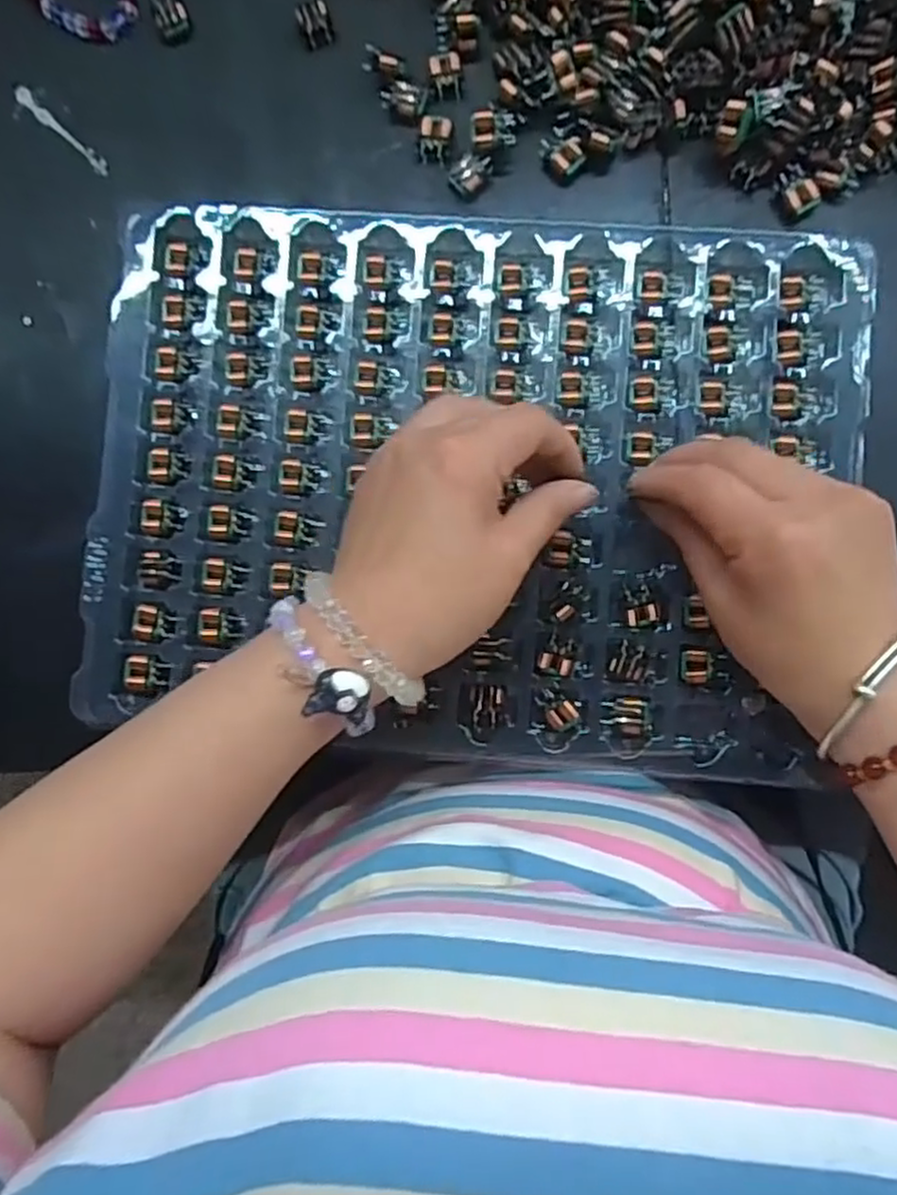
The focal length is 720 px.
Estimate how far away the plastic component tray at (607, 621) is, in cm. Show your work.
Edges: (102, 472), (861, 472)
Real size ≈ 33.6 cm
Apparent size = 861 - 102 = 759 px
Distance from the camera = focal length × real size / apparent size = 720 × 33.6 / 759 = 31.9 cm
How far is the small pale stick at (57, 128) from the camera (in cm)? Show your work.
Edges: (13, 88), (107, 176)
Real size ≈ 6.1 cm
Apparent size = √((107 - 13)² + (176 - 88)²) = 129 px
Distance from the camera = focal length × real size / apparent size = 720 × 6.1 / 129 = 34.0 cm
